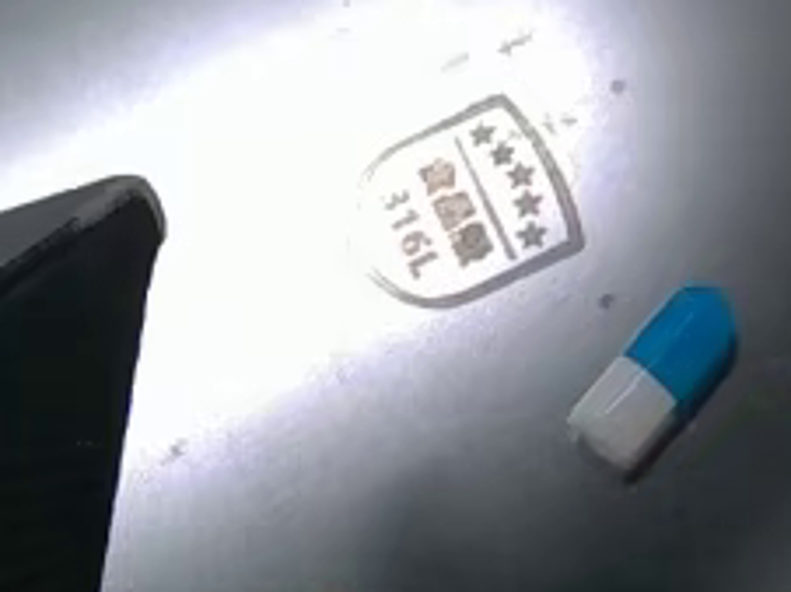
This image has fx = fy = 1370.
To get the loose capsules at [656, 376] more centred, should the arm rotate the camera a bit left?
no
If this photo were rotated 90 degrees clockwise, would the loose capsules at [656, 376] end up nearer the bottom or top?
bottom
